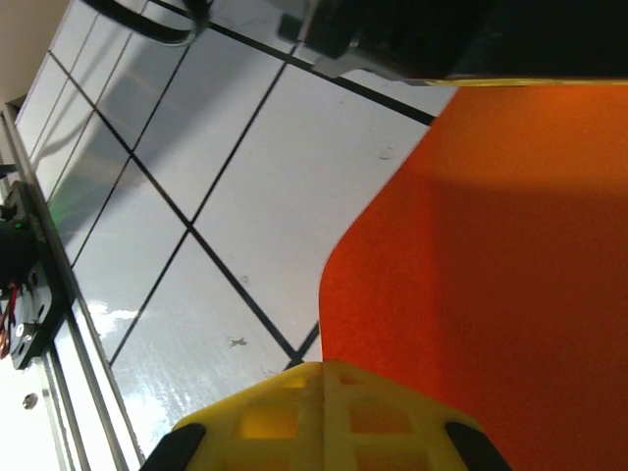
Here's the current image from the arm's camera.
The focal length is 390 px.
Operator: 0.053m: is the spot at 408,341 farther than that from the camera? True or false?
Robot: True.
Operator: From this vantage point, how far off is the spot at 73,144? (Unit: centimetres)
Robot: Somewhere near 34.2cm.
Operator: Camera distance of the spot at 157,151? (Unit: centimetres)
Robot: Around 24.8cm.
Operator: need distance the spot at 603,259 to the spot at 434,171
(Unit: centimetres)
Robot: About 5.4cm apart.
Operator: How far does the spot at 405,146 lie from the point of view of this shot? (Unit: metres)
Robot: Close to 0.140m.
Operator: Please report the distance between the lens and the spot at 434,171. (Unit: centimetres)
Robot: The spot at 434,171 sits about 12.9cm away.
